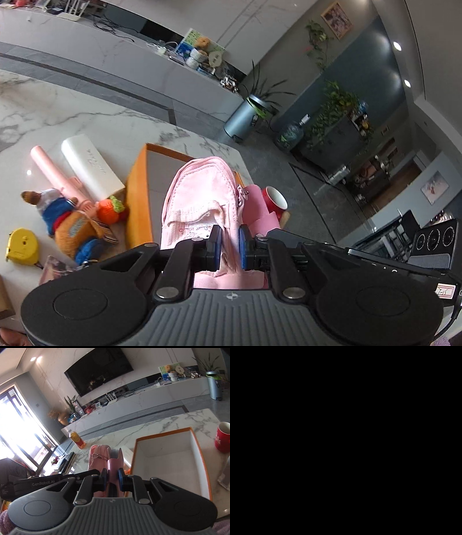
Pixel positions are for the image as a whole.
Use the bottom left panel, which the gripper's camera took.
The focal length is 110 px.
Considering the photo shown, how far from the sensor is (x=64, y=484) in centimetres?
7.3

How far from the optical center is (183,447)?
0.350 m

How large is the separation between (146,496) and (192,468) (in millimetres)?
341

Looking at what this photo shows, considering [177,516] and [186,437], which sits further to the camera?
[186,437]

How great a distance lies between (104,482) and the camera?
0.087m

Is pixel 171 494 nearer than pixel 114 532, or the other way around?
pixel 114 532

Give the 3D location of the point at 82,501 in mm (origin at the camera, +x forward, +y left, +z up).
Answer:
(55, 20, -34)

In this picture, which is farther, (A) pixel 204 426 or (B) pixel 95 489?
(A) pixel 204 426

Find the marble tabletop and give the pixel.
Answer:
(158, 424)

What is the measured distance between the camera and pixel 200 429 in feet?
1.260

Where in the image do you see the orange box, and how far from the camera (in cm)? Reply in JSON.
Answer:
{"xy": [169, 457], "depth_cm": 37.9}

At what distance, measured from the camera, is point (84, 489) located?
0.067 metres

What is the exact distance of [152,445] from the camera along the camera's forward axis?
1.263ft

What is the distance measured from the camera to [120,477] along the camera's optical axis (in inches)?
3.83

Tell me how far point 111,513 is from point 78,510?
0.059ft

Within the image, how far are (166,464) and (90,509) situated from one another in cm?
37.8

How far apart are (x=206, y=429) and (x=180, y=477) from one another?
11.05 inches

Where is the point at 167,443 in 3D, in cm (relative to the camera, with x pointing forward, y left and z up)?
(36.0, -18.8, 0.4)

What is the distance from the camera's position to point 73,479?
8.1 centimetres
